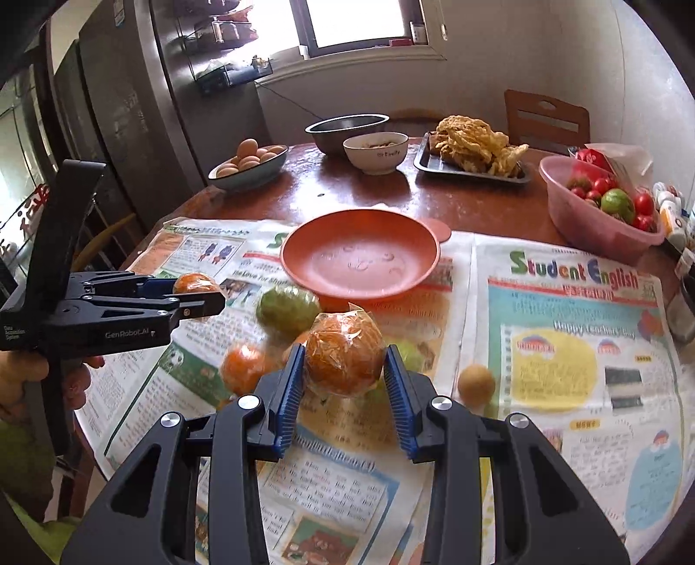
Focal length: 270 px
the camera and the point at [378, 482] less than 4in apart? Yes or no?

No.

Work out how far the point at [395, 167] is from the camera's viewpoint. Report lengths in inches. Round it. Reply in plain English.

The point at [395, 167] lies at roughly 17in from the camera.

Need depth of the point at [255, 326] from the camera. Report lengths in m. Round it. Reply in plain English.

From where the picture was taken, the point at [255, 326] is about 0.23m away.

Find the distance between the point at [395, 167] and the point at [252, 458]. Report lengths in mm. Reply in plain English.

The distance of the point at [395, 167] from the point at [252, 458] is about 454mm.

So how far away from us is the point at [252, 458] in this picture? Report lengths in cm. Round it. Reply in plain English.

The point at [252, 458] is at a depth of 6cm.

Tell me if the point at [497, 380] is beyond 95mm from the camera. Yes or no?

Yes.

